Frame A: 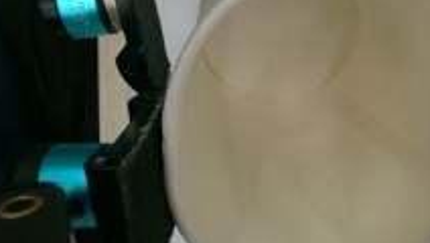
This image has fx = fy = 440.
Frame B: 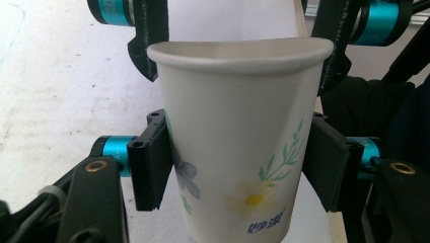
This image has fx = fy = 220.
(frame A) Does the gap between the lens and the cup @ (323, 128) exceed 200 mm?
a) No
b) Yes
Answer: a) No
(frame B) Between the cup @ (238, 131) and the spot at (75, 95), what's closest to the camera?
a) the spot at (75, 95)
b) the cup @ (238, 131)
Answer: b) the cup @ (238, 131)
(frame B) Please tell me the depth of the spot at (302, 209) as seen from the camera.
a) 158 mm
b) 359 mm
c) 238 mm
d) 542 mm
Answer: a) 158 mm
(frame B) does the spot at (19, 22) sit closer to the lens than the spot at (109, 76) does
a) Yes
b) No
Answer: b) No
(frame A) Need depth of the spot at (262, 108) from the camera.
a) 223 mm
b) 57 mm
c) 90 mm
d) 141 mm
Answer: d) 141 mm
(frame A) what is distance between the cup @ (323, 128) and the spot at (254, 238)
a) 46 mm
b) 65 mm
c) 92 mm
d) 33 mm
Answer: a) 46 mm
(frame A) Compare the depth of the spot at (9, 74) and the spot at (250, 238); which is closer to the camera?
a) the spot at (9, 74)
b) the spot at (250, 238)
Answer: b) the spot at (250, 238)
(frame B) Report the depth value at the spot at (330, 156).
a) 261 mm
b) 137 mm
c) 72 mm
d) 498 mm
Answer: c) 72 mm
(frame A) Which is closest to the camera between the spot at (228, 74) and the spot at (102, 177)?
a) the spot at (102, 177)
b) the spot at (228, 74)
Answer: a) the spot at (102, 177)
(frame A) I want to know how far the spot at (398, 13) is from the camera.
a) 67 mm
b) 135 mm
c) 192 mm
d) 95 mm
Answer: d) 95 mm
